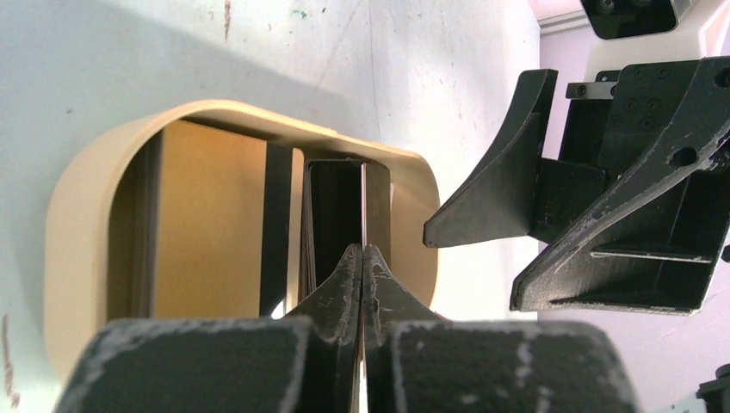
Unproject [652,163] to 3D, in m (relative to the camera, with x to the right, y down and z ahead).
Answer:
(0.109, -0.017, 0.140)

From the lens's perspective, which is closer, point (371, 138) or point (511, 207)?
point (511, 207)

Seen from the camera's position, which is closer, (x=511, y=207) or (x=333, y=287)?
(x=333, y=287)

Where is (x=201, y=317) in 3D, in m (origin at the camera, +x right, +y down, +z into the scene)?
(-0.049, 0.032, 0.108)

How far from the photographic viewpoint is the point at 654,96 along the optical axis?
167 mm

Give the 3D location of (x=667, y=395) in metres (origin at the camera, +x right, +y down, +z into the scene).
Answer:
(0.617, 0.385, 0.753)

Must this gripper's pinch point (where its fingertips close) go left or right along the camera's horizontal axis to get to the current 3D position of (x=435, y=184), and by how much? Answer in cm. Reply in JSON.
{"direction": "right", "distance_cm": 4.4}

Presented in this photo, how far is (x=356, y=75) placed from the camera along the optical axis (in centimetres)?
23.3

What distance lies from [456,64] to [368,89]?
0.577 ft

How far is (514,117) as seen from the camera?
0.21 m

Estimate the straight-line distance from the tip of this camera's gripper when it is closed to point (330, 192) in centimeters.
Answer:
3.8

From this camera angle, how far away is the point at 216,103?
102 millimetres

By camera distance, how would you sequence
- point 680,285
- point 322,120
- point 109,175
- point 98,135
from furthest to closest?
point 322,120
point 680,285
point 98,135
point 109,175

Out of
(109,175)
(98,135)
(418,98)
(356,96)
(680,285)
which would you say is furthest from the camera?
(418,98)

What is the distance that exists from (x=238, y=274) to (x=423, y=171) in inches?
5.33

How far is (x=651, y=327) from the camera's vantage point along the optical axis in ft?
2.50

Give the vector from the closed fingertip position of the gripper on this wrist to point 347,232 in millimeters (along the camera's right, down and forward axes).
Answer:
(-8, -6, 28)

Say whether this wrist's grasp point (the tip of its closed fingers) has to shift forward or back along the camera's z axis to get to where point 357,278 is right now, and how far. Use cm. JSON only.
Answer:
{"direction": "back", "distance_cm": 4.3}

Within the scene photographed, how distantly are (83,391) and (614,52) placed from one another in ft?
0.83

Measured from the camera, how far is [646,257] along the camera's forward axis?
0.509 ft

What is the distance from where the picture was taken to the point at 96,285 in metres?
0.08

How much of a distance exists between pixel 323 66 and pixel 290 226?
10.9cm

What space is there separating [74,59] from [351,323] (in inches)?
4.54

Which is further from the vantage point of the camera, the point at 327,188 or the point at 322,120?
the point at 322,120

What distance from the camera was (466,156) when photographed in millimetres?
406

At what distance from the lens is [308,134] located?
141mm

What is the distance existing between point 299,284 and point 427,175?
0.11 metres
